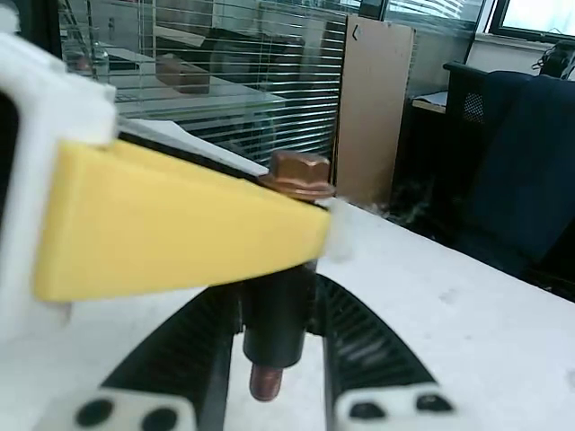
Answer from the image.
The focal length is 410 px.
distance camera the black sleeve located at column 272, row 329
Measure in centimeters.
Approximately 12.3 cm.

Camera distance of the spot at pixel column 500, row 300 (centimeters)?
Approximately 36.1 cm.

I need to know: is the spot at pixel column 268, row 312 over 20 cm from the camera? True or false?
False.

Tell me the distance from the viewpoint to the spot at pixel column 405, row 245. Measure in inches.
Approximately 16.9 in.

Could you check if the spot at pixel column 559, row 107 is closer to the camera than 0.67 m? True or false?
True.

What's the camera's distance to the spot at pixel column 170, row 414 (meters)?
Approximately 0.072 m.

